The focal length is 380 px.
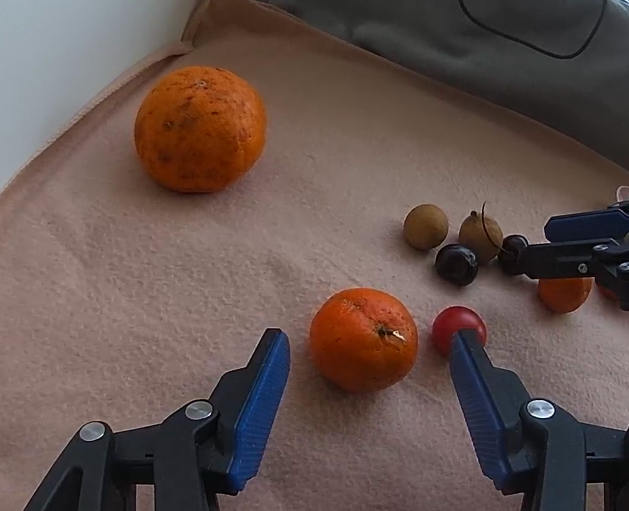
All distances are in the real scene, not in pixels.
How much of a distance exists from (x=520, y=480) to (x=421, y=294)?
12.6 centimetres

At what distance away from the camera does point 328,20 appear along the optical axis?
0.326 meters

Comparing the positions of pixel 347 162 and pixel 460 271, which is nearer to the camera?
pixel 460 271

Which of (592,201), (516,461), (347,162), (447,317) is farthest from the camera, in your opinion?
(592,201)

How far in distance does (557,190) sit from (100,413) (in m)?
0.364

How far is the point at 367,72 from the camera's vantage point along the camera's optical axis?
0.325 metres

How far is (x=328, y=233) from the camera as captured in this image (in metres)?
0.193

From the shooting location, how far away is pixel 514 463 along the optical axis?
60 mm

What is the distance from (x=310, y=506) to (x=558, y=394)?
0.134m

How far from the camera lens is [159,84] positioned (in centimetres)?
16.9

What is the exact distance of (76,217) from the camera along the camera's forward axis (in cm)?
15.9

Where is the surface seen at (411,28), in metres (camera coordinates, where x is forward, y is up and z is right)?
(0.314, 0.223, 0.088)

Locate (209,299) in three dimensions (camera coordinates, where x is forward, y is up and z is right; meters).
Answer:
(0.153, -0.018, -0.044)

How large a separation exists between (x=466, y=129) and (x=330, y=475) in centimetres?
29.8

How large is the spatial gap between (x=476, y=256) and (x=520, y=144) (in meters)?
0.194

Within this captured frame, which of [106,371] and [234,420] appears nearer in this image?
[234,420]

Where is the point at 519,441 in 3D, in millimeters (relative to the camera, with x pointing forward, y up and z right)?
(64, -40, 41)

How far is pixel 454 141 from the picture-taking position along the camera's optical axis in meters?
0.287

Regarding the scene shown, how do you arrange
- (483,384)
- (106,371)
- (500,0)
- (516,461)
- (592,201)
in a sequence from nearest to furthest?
1. (516,461)
2. (483,384)
3. (106,371)
4. (500,0)
5. (592,201)

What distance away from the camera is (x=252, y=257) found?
0.171 m

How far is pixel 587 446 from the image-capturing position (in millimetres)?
55

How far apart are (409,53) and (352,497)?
0.362 m

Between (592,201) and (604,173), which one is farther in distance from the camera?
(604,173)
